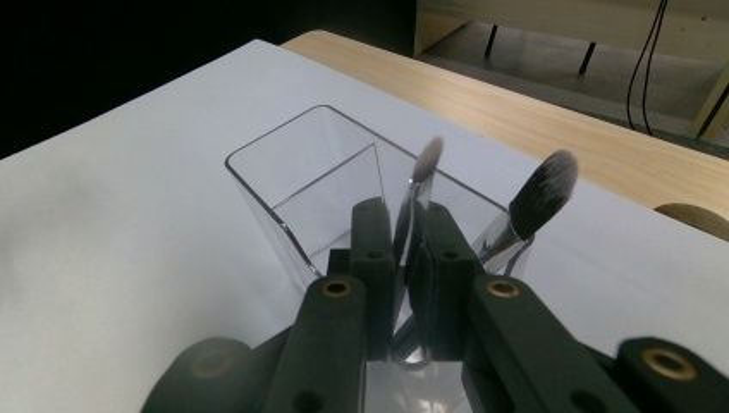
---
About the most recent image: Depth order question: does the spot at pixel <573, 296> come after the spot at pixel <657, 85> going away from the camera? No
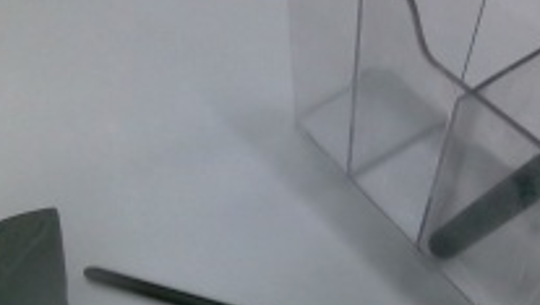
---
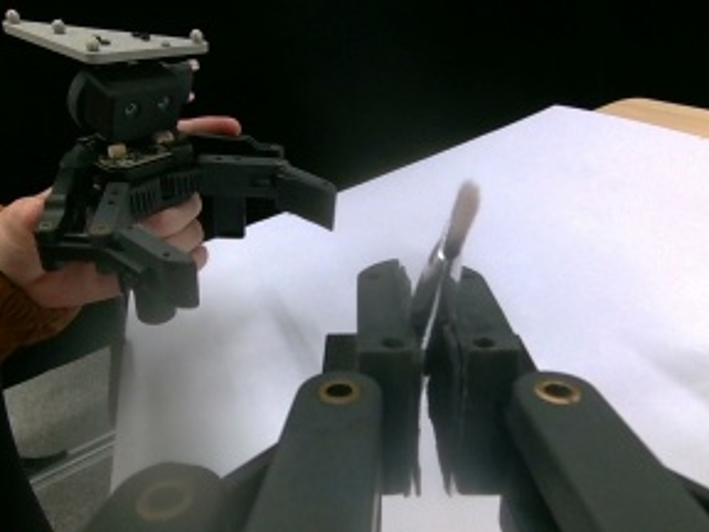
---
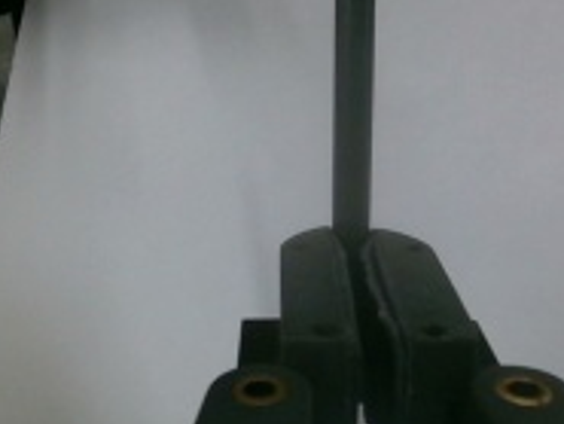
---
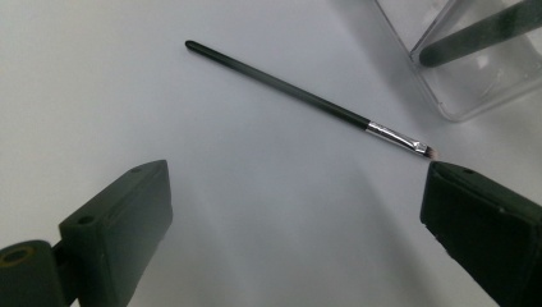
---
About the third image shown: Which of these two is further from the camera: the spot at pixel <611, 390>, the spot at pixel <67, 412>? The spot at pixel <67, 412>
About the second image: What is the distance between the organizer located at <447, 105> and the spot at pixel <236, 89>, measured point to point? 5.4 in
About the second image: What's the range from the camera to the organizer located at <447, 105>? 6.1 in
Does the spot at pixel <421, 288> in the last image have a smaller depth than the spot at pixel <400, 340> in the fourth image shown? No
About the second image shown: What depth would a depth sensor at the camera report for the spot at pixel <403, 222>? 8.3 in
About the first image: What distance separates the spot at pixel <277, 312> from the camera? 9.1 in
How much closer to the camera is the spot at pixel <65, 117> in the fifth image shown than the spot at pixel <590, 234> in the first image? 2.4 in
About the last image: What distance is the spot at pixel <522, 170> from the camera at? 5.3 in
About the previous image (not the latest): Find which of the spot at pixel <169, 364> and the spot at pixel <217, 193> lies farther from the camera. The spot at pixel <217, 193>
